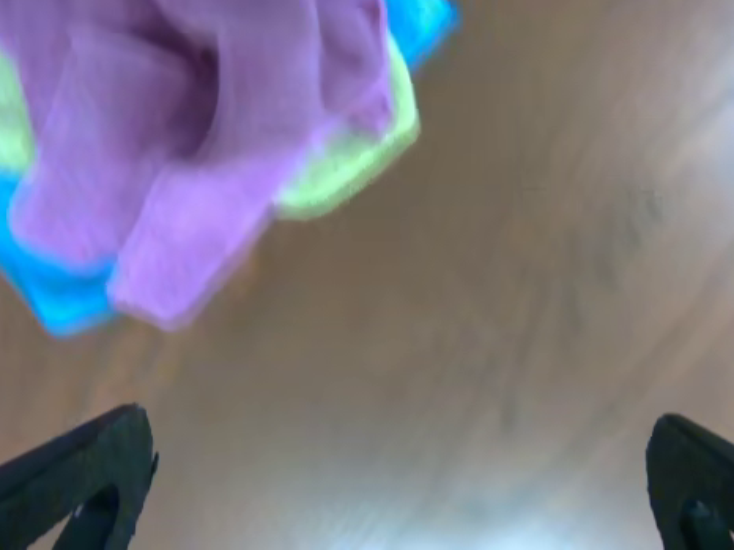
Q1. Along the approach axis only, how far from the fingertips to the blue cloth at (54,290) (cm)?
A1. 18.2 cm from the fingertips.

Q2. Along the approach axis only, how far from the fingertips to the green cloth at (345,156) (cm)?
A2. 21.9 cm from the fingertips.

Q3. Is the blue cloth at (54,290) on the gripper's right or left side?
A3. I'm going with left.

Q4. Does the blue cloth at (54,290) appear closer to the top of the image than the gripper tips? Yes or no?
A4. Yes.

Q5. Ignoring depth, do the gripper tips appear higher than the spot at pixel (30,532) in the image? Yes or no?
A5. Yes.

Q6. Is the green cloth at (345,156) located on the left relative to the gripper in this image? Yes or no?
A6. Yes.

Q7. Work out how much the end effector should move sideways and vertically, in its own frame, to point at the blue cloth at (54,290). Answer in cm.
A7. Move the gripper 19.5 cm to the left and 6.2 cm down.

